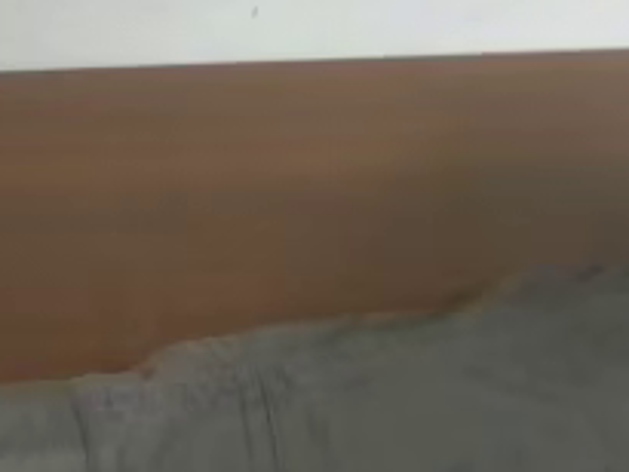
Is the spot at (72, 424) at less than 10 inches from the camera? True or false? False.
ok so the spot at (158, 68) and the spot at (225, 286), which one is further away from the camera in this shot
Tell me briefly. The spot at (158, 68) is the farther one.
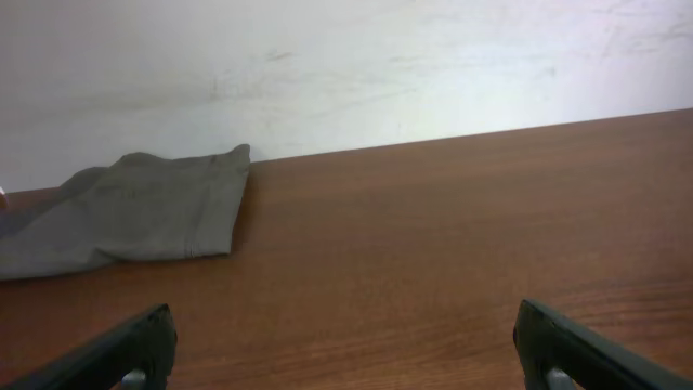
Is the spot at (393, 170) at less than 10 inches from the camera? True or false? False.
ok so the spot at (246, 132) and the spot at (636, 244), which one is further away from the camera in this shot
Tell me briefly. The spot at (246, 132) is the farther one.
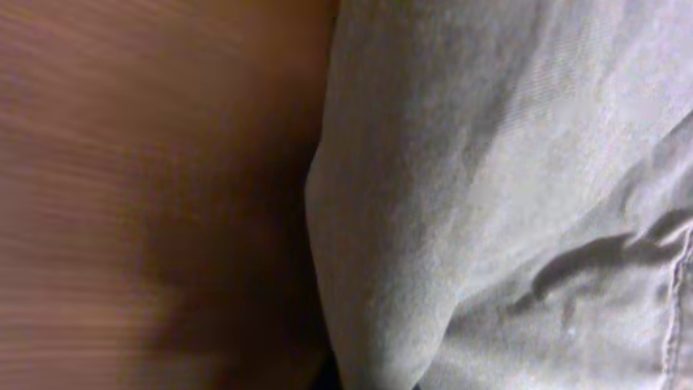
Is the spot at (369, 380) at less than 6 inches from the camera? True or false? True.
